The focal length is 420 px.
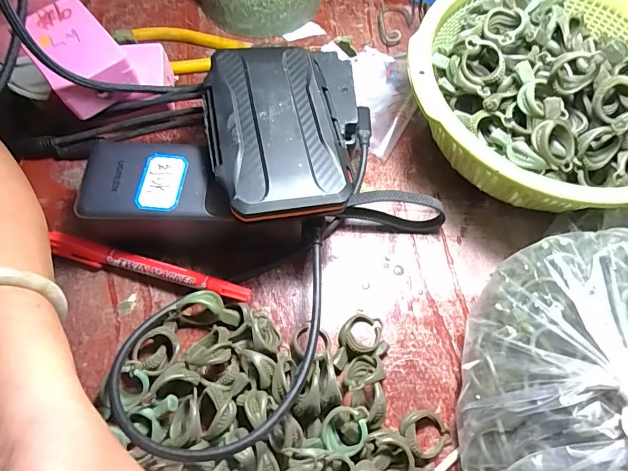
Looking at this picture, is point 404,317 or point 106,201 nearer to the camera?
point 106,201

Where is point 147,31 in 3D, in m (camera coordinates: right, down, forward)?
(-0.143, -0.176, 0.358)

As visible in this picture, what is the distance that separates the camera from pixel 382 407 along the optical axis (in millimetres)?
234

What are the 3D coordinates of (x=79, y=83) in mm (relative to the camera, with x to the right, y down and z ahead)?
(-144, -94, 260)

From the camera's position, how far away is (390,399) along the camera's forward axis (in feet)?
0.841

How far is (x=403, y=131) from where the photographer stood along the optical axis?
32.9cm

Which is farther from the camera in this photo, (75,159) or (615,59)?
(75,159)

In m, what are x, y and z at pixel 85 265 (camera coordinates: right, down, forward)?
(-0.147, 0.019, 0.280)

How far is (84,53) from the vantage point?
0.894ft

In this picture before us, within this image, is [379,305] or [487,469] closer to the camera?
[487,469]

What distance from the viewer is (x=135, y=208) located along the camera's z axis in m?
0.247

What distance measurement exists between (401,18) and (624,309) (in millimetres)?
332

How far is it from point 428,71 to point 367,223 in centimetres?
11.0

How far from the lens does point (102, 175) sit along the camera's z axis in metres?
0.252

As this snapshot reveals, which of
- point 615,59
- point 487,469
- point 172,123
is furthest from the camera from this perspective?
point 172,123

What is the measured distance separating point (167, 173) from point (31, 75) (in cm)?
45.5

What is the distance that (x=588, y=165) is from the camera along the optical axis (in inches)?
9.90

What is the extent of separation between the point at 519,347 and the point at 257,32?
1.066ft

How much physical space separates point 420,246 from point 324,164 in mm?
103

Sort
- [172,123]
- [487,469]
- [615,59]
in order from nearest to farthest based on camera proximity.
[487,469], [615,59], [172,123]

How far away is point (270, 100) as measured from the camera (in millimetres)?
255

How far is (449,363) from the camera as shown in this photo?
0.875ft

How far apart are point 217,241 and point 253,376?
8.5 cm
